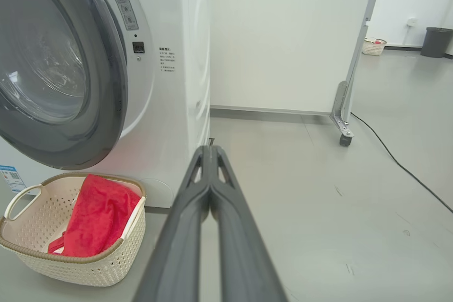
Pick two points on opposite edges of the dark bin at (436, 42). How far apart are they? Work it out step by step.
True size ~ 22.9 cm
Opposite edges: (424, 39), (448, 45)
Size in pixels = sqrt((448 - 424)**2 + (45 - 39)**2) = 25 px
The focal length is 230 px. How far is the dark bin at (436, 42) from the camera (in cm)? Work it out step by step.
Distance from the camera = focal length * true size / size in pixels = 230 * 22.9 / 25 = 210.7 cm
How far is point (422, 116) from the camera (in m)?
1.188
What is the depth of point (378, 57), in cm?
233.7
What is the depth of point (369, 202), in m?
0.702
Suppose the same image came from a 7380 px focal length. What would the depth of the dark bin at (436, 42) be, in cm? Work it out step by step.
Distance from the camera = focal length * true size / size in pixels = 7380 * 22.9 / 25 = 6760.1 cm
